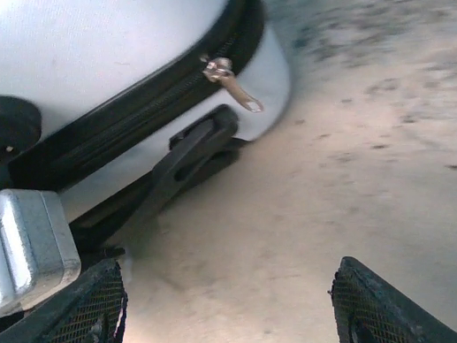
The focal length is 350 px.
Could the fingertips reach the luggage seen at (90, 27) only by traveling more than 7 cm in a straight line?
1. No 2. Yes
2
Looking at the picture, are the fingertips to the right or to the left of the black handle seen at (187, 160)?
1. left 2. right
2
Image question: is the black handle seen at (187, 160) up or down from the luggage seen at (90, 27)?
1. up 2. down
2
